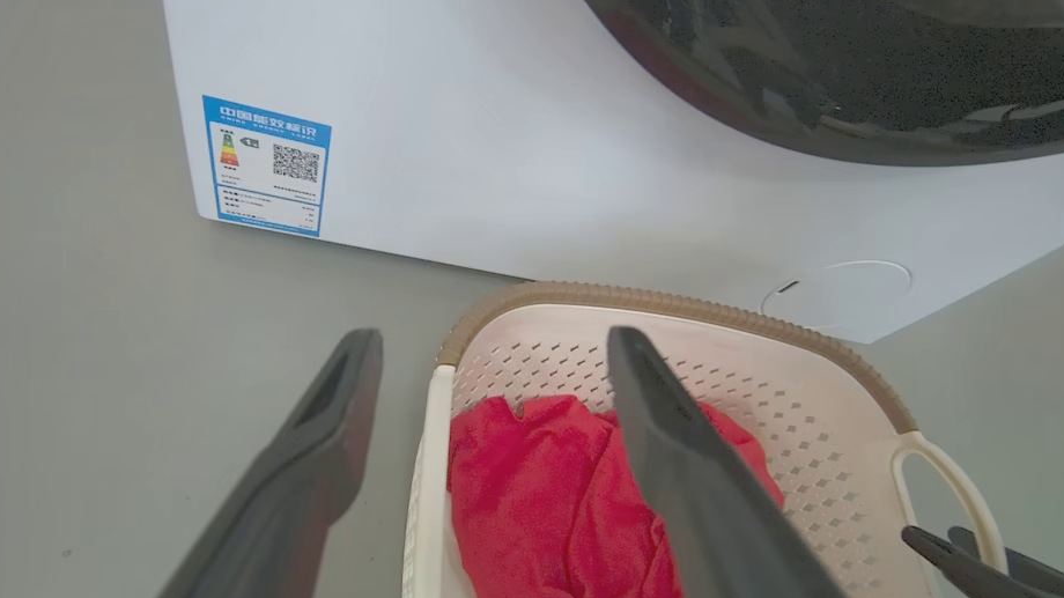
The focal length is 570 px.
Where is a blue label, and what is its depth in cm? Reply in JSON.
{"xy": [266, 146], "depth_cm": 35.9}
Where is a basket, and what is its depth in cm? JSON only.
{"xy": [785, 379], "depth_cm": 38.3}
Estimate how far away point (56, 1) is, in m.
0.45
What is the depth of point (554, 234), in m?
0.43
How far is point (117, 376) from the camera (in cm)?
35.1
